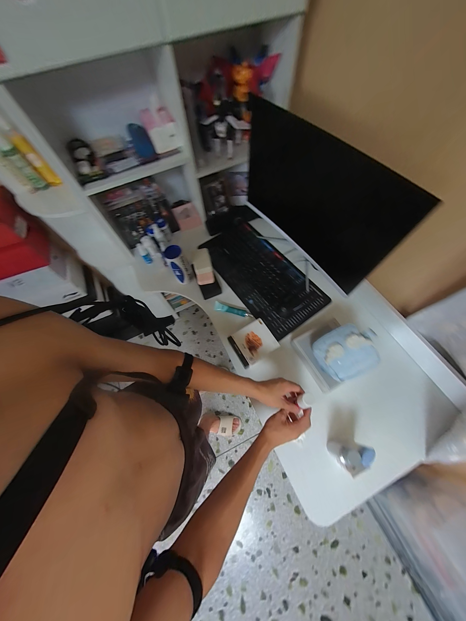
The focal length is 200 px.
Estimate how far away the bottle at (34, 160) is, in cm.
68.3
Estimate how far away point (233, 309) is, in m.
0.779
